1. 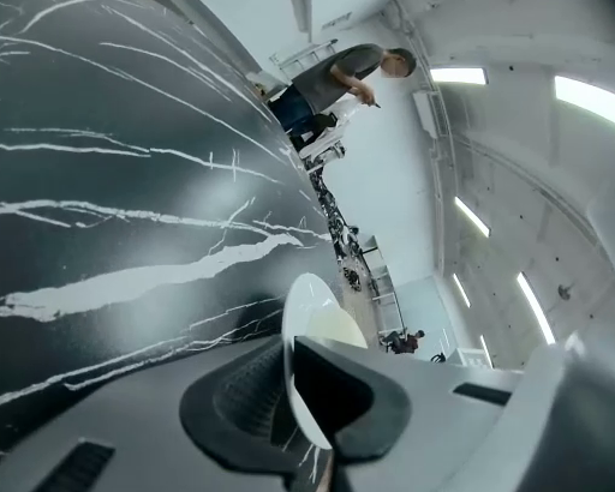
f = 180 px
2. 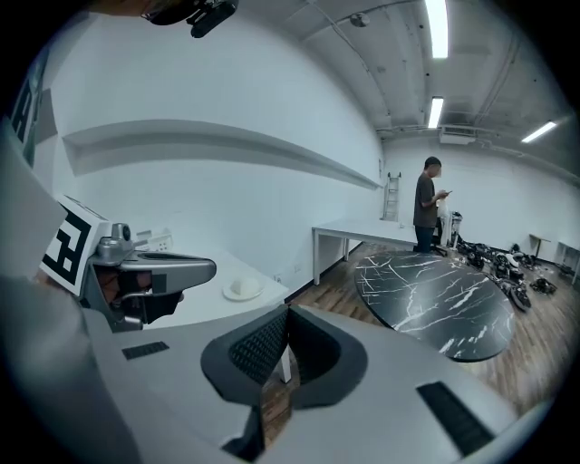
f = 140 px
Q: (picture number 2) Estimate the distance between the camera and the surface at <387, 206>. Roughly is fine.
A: Approximately 153 in.
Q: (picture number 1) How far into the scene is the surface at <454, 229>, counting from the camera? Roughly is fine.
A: Approximately 181 in.
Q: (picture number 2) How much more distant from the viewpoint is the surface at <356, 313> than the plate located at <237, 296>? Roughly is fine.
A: Approximately 30 in.
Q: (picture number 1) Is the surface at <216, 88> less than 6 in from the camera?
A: No.
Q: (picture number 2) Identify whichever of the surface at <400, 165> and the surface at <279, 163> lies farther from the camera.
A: The surface at <400, 165>.
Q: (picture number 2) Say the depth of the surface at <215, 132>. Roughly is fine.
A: Approximately 24 in.
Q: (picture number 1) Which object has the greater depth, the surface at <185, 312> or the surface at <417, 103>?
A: The surface at <417, 103>.
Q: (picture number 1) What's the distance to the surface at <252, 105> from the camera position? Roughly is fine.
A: Approximately 12 in.
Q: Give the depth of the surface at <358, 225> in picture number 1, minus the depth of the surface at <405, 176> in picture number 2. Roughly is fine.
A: 75 in.
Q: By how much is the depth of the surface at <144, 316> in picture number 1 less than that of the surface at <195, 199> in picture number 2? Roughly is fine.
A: 23 in.
